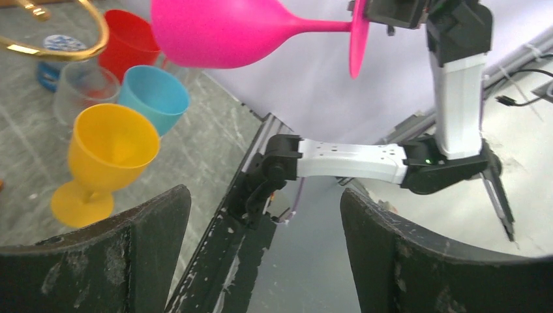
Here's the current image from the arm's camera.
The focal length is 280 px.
Compute the depth of the point at (118,269) in camera coordinates. In cm, please. Number only.
Answer:
8
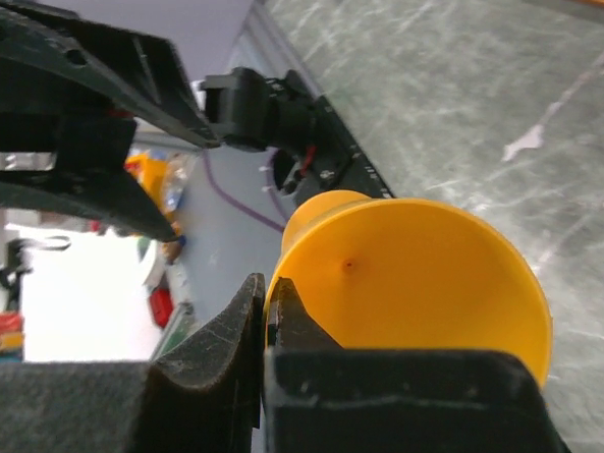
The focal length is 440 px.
Compute the depth of the point at (395,91) in camera coordinates. In cm, please. Number only.
Answer:
48
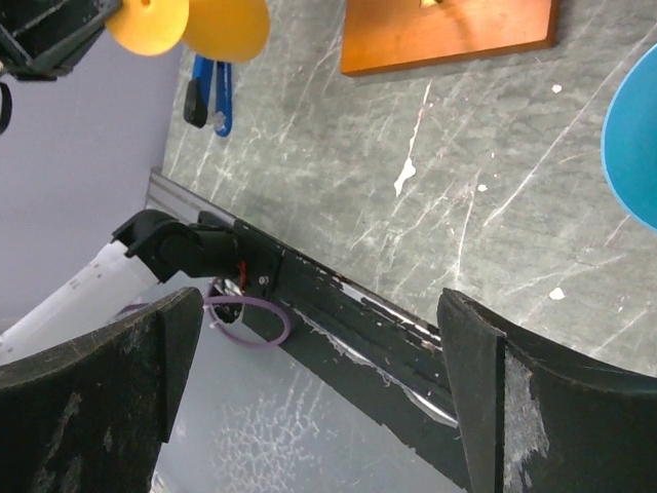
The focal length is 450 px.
Compute the depth of the point at (198,39) in camera coordinates. In cm, please. Number only.
Answer:
39
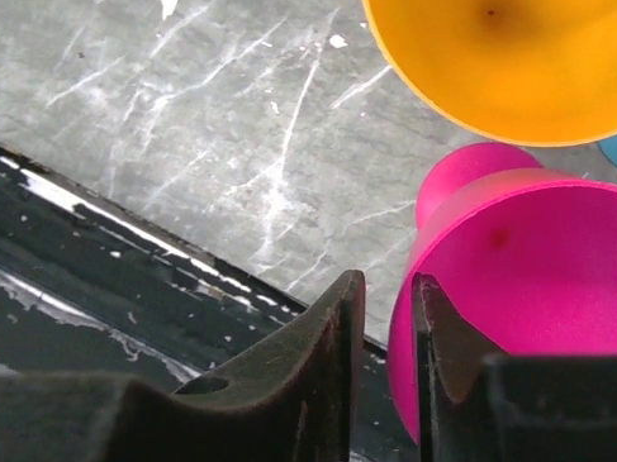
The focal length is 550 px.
Compute the depth of the point at (413,222) in camera coordinates. In cm, please. Number only.
Answer:
29
